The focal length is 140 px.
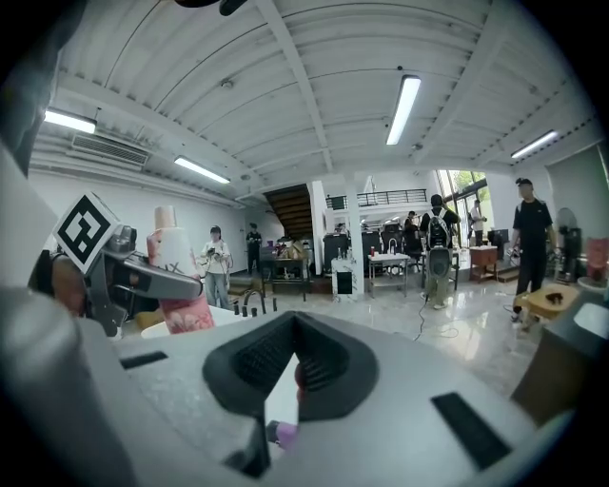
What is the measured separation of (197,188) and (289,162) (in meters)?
2.285

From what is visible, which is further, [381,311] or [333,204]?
[333,204]

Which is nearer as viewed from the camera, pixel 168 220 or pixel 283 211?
pixel 168 220

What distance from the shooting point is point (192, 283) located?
159 millimetres

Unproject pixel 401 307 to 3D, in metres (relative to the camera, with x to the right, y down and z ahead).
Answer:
(1.684, 1.053, 1.957)

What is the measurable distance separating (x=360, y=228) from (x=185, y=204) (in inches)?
160.32

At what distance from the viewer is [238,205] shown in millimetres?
4183

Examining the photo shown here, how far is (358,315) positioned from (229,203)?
4183 millimetres

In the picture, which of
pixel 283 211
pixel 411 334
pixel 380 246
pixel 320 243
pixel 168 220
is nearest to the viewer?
pixel 168 220

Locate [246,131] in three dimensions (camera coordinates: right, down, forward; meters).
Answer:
(-0.749, -1.635, 1.729)

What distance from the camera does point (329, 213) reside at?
435.8cm

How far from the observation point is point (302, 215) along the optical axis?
4.579 metres

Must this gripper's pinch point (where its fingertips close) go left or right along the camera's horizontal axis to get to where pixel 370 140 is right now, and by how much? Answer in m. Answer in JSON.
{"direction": "right", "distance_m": 1.290}

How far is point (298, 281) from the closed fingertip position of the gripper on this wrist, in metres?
3.077

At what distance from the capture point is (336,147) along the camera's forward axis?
80.50 inches

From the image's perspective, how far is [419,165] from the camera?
7.896 feet

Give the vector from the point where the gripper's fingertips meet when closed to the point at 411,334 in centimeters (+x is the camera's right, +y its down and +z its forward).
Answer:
(135.5, 102.9, 117.9)

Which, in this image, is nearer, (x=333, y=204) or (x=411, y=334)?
(x=411, y=334)

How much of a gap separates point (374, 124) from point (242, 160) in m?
2.377

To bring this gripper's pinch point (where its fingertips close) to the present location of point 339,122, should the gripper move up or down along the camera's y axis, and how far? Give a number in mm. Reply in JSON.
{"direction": "up", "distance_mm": 1831}

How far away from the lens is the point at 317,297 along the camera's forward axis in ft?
9.579

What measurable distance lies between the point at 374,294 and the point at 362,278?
1.416 feet

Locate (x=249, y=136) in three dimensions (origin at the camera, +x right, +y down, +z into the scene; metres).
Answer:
(-0.740, -1.640, 1.846)

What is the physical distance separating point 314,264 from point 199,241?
9.982 feet

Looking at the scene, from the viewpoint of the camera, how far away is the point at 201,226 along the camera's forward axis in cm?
336.3

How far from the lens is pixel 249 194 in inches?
140.06

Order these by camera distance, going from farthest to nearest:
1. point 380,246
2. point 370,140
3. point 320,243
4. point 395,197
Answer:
point 395,197, point 320,243, point 380,246, point 370,140
